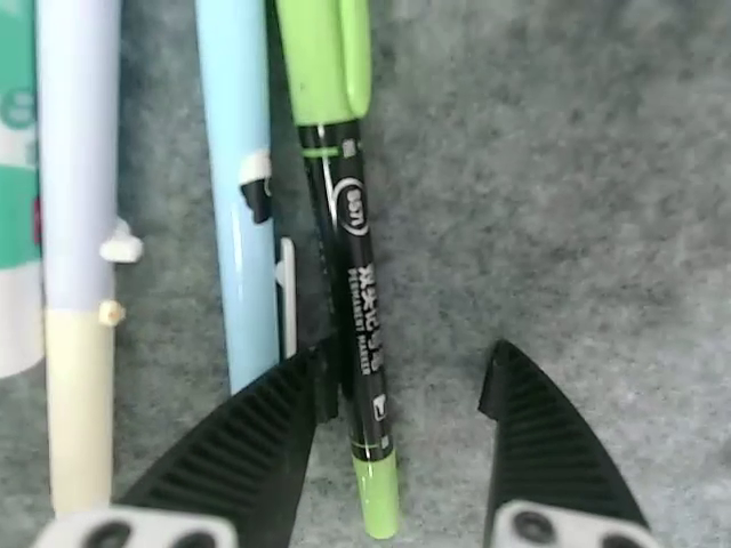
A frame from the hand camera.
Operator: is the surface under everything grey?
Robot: Yes, mottled grey.
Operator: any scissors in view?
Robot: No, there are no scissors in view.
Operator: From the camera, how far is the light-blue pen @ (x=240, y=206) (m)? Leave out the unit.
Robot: 0.100
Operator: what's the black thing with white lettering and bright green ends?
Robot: It's a permanent marker.
